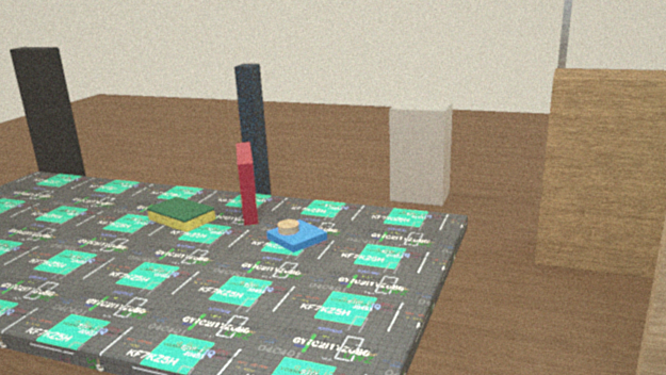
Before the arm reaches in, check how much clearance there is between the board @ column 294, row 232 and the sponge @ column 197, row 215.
146 mm.
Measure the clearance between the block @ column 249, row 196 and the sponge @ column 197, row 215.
53 mm.
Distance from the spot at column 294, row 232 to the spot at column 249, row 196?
125 mm.
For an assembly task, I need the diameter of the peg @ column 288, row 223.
37 mm.
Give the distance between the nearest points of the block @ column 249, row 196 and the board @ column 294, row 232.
67 mm.
